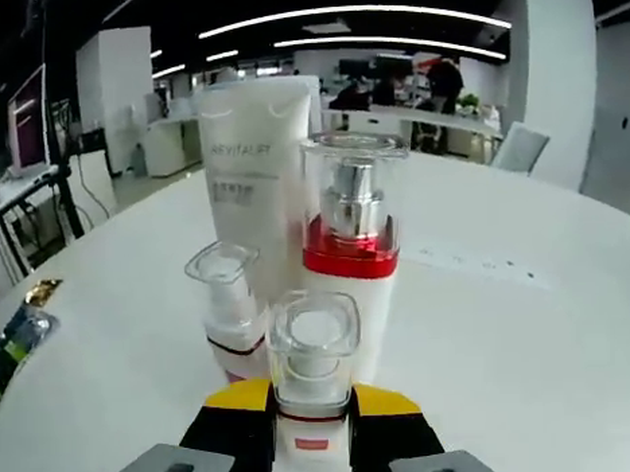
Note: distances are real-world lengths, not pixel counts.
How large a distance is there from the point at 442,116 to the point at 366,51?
308.9 centimetres

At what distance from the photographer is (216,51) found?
4.49m

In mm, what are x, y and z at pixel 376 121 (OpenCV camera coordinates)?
(469, -882, 2034)

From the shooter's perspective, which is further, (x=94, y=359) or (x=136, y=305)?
(x=136, y=305)

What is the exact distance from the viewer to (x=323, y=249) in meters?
0.11

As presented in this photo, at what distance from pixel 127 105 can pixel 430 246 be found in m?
4.54

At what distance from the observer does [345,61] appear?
466.2 cm

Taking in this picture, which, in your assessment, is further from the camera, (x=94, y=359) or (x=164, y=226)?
(x=164, y=226)

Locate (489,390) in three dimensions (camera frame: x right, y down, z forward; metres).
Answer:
(0.133, 0.114, 0.162)

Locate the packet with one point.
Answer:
(7, 354)

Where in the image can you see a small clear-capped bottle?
(224, 303)

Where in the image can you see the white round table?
(562, 320)

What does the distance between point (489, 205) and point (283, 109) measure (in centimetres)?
50.0

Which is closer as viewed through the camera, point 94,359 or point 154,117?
point 94,359

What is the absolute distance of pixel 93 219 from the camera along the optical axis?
1489 mm

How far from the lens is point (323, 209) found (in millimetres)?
109

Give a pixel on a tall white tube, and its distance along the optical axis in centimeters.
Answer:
[253, 166], 11.2 centimeters

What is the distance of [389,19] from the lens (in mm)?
4023

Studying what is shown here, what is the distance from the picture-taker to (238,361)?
121 mm

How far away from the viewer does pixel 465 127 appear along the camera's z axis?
1952 mm
